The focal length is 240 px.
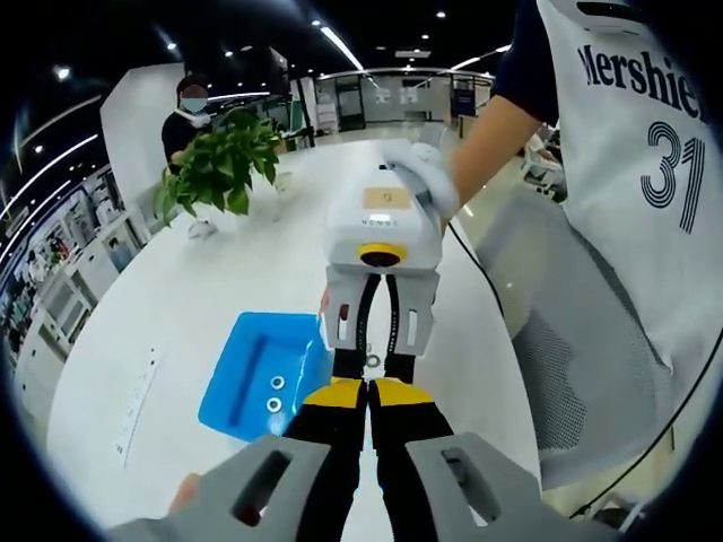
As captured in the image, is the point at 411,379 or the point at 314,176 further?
the point at 314,176

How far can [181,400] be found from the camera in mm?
232

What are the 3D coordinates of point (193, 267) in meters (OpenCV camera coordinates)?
(-0.446, -0.011, 0.501)

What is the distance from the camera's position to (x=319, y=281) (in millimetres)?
411

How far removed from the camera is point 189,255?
550mm

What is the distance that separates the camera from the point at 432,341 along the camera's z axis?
0.972 ft

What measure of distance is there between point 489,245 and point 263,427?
0.462m

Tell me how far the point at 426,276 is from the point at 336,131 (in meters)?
6.702

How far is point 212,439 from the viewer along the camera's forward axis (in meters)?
0.195

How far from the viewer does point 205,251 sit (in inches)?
21.75

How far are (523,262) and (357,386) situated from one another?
349 millimetres

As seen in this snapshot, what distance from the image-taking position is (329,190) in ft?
2.502

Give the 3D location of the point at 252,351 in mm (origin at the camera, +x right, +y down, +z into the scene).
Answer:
(-161, 115, 299)

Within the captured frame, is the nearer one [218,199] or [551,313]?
[551,313]

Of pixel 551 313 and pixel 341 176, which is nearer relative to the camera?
pixel 551 313

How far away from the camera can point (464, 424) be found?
0.204m

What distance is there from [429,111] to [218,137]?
20.495 feet
